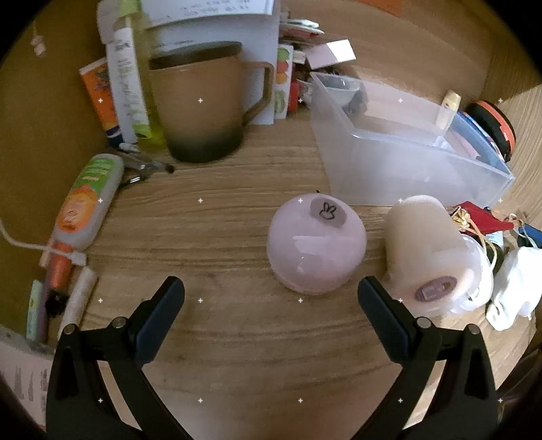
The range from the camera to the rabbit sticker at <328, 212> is 11.0 cm.
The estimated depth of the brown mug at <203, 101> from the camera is 14.7 cm.
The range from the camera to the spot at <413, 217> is 11.3 cm.
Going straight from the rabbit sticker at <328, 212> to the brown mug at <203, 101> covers 13.4 cm.
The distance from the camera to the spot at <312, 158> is 21.3 cm.
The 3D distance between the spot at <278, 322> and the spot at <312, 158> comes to 16.5 cm.
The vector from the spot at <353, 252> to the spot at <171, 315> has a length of 10.0 cm.
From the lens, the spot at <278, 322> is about 11.6 cm away.
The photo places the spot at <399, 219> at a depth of 12.2 cm.
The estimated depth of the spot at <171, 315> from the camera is 8.8 cm.
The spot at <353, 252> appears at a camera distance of 10.4 cm.
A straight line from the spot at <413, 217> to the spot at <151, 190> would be 22.0 cm long.
